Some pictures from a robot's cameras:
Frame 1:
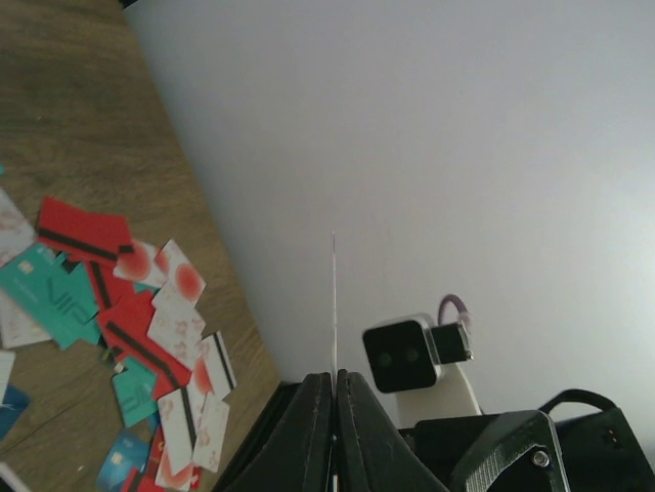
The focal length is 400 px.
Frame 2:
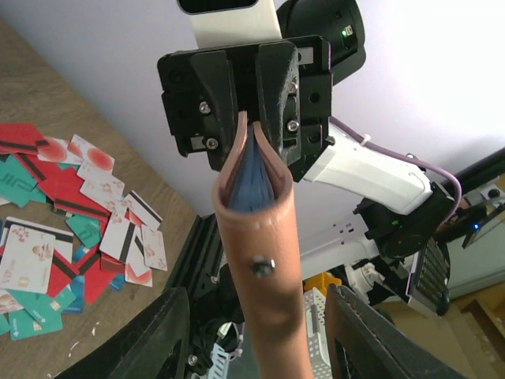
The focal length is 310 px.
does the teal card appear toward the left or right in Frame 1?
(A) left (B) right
(A)
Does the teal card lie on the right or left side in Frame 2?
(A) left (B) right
(A)
